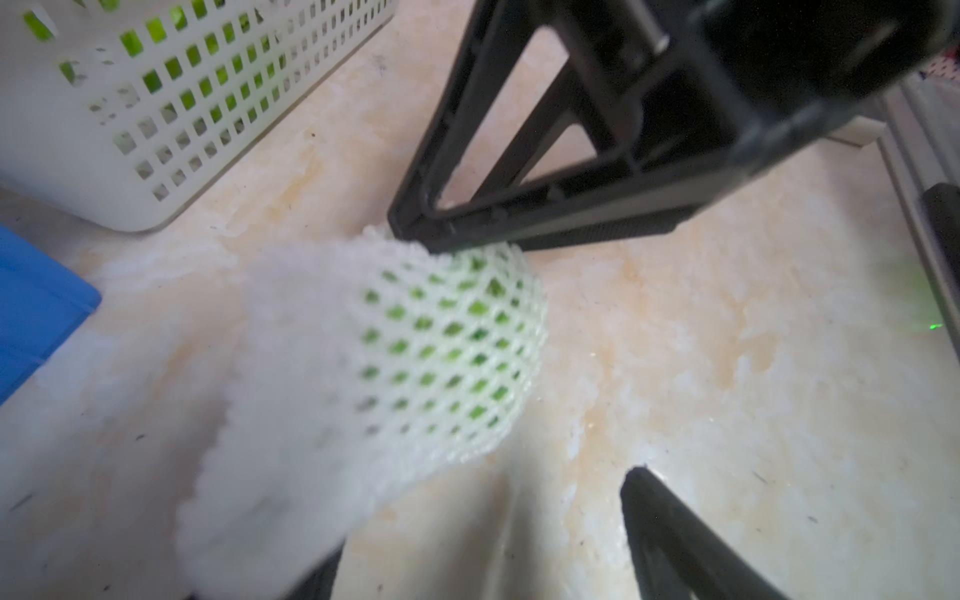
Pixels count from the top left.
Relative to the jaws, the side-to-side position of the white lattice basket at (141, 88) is 0.132 metres to the left.
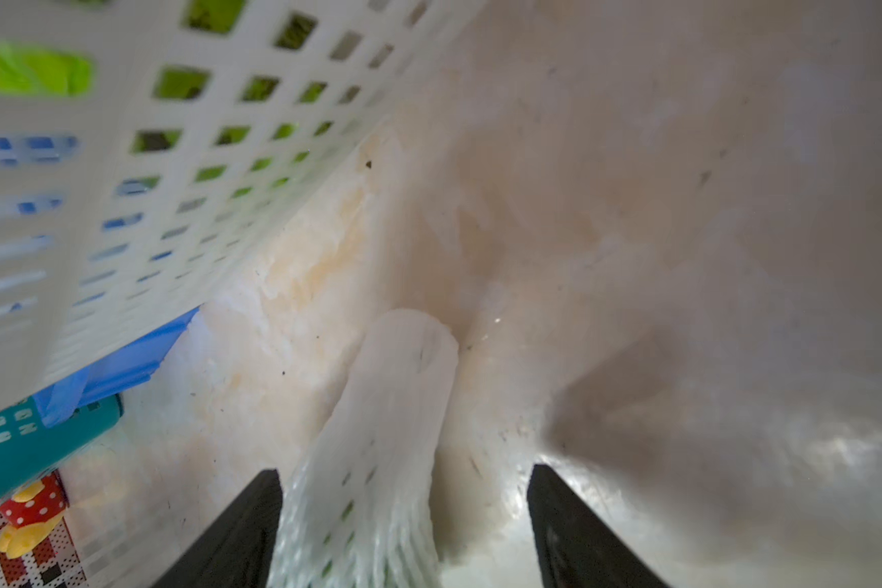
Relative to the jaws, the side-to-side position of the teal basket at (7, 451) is 0.279 metres to the left.
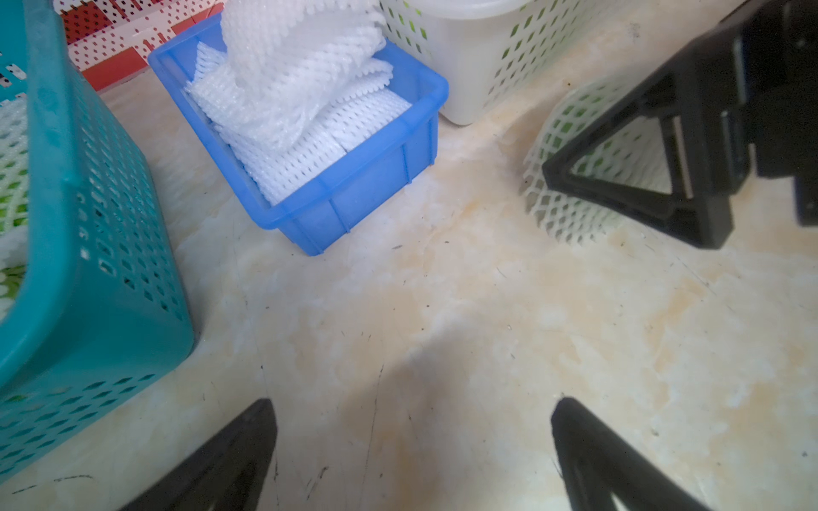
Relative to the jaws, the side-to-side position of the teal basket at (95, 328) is 0.124 metres to the left.
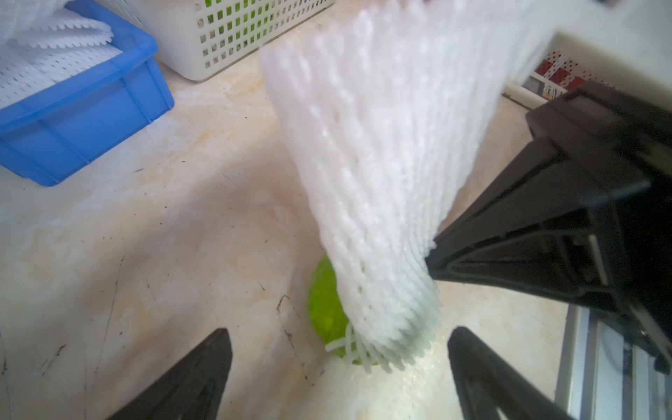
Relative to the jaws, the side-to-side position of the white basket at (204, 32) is 0.121 metres to the left.
